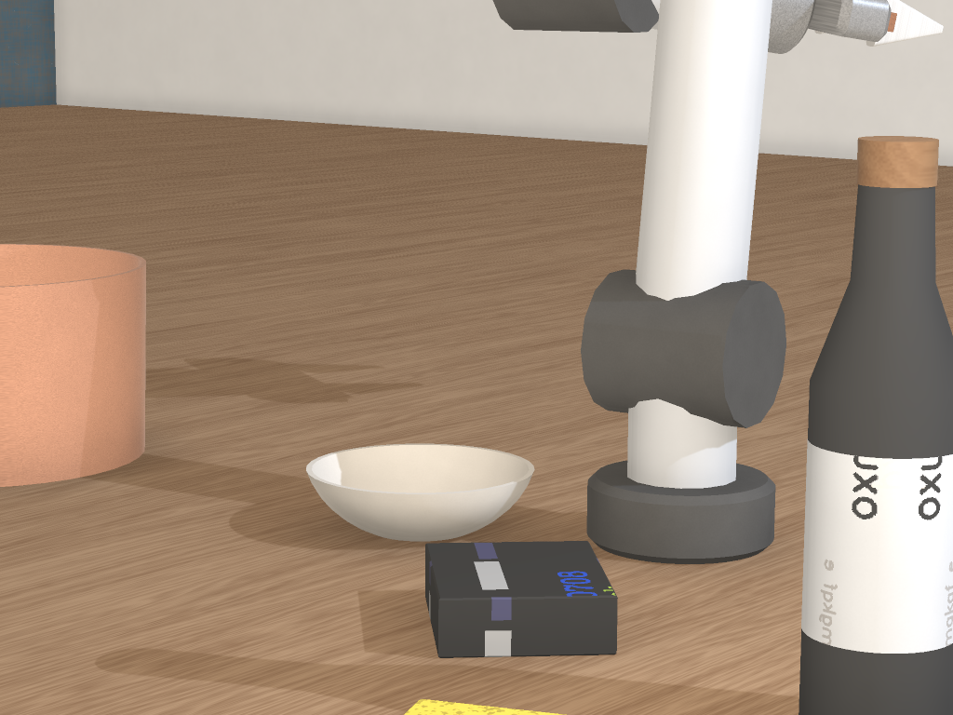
- Does the camera see the box at (519, 600) at a greater distance than the spot at pixel (638, 349)? Return a boolean.
- false
- Does the camera see the bowl at (420, 477) at a greater distance than the spot at pixel (565, 641)? Return a boolean.
- true
- Does the camera see the bottle at (882, 461) at a greater distance than the spot at pixel (735, 20)? Return a boolean.
- false
- Does the camera see the spot at pixel (634, 158) at a greater distance than the spot at pixel (877, 384)? Return a boolean.
- true
- Does the camera see the spot at pixel (834, 687) at a greater distance than the spot at pixel (2, 130)? Return a boolean.
- false
